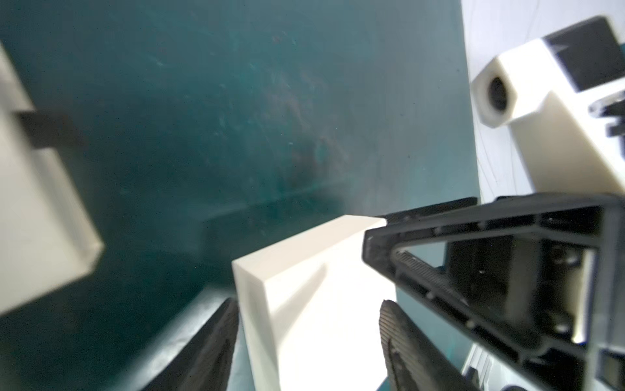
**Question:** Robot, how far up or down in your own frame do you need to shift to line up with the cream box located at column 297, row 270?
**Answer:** 19 mm up

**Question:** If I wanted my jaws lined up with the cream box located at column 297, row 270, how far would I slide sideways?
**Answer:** 5 mm to the left

